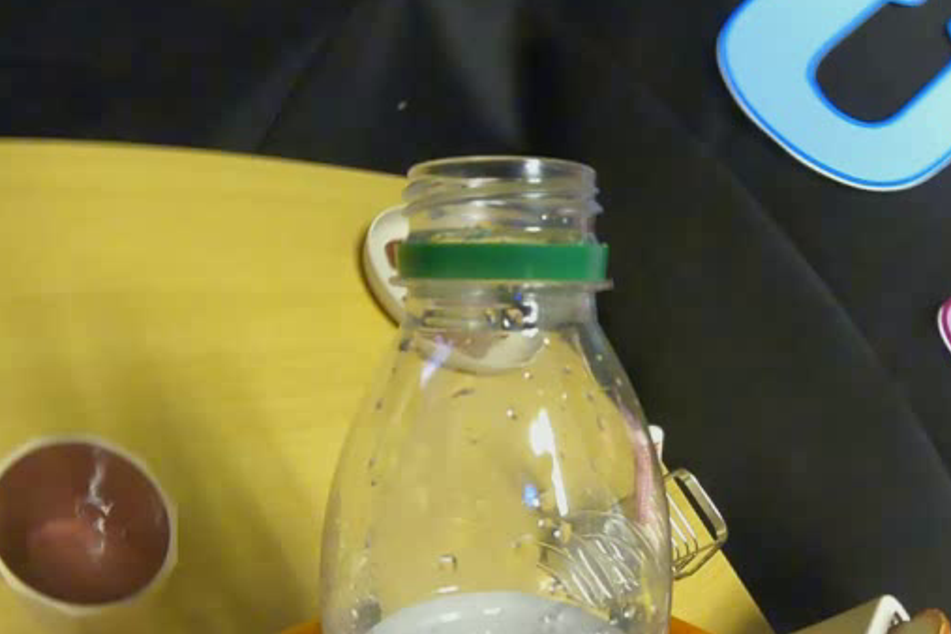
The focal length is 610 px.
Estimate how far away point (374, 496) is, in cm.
9.2
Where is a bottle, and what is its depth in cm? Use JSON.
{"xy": [496, 518], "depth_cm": 8.7}
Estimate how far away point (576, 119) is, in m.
0.68
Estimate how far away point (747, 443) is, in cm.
59.4
